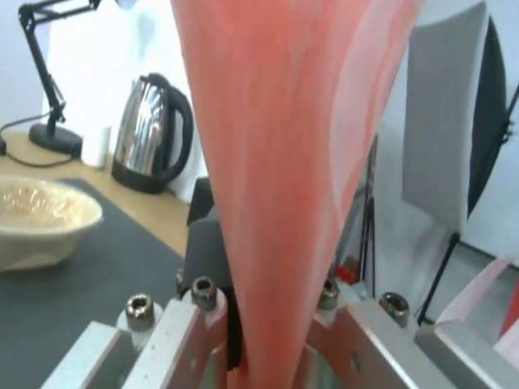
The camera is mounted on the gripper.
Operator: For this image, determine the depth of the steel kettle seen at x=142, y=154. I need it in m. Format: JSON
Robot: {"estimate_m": 0.832}
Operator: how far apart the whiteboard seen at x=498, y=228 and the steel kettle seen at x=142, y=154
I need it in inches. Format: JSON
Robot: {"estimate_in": 94.2}
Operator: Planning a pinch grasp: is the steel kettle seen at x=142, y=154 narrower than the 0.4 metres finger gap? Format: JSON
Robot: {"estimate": true}
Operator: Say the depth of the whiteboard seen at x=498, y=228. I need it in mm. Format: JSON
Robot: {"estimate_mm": 2076}
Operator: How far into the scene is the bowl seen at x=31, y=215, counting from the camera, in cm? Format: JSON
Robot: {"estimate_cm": 49.4}
